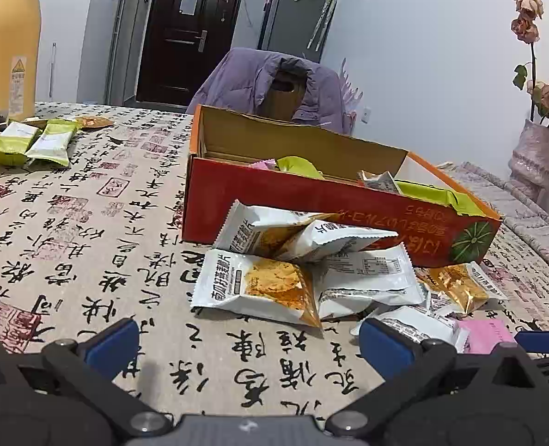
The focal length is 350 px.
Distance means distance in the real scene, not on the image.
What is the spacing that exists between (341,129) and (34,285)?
1284mm

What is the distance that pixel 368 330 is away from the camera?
12.7 cm

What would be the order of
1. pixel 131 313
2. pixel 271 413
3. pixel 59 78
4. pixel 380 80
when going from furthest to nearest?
pixel 59 78, pixel 380 80, pixel 131 313, pixel 271 413

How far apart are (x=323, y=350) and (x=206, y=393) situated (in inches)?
3.10

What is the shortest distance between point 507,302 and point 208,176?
334 millimetres

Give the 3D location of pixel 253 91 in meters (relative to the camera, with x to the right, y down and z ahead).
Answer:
(-0.073, -0.478, 1.190)

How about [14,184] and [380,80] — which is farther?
[380,80]

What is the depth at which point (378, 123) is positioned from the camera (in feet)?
6.12

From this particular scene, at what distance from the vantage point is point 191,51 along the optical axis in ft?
13.90

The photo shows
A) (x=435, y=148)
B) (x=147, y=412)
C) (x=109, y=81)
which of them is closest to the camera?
(x=147, y=412)

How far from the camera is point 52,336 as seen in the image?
150mm

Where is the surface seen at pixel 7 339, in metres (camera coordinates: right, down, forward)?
(-0.141, 0.061, 0.135)

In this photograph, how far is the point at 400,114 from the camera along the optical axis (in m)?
1.64

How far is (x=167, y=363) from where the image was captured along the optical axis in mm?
162

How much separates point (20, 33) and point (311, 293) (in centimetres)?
56.1

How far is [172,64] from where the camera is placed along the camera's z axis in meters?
4.26

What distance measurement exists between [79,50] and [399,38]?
2.26m

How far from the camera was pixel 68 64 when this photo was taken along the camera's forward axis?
2.14 meters

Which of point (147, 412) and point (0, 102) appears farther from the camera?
point (0, 102)

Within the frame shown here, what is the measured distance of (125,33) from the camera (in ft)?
10.54

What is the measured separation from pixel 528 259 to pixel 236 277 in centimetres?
50.1

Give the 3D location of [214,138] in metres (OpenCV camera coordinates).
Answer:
(-0.080, -0.115, 0.453)
